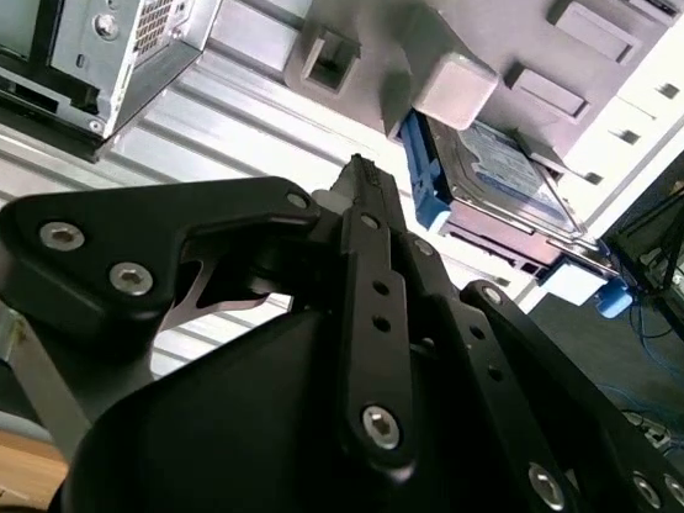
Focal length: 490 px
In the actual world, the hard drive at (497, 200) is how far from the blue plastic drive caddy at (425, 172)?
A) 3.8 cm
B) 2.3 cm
A

